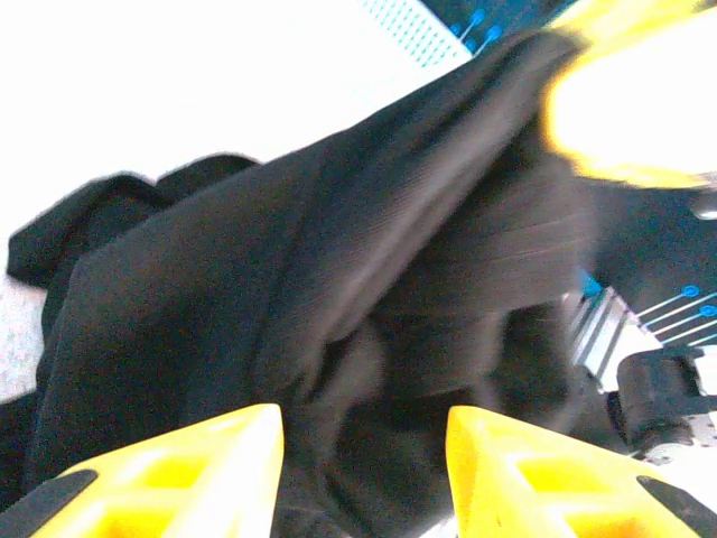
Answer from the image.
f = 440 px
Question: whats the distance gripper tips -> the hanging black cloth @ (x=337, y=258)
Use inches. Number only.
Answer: 1.4

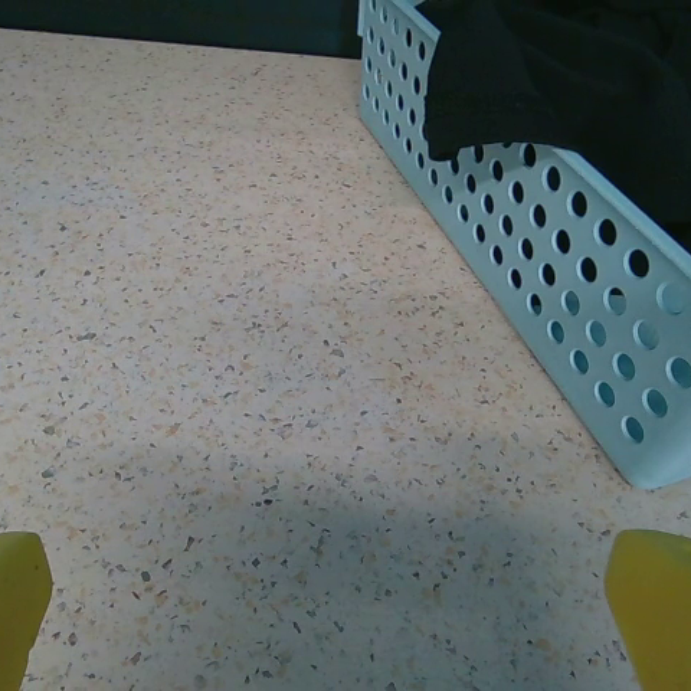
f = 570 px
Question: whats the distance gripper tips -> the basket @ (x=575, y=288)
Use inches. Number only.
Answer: 5.6

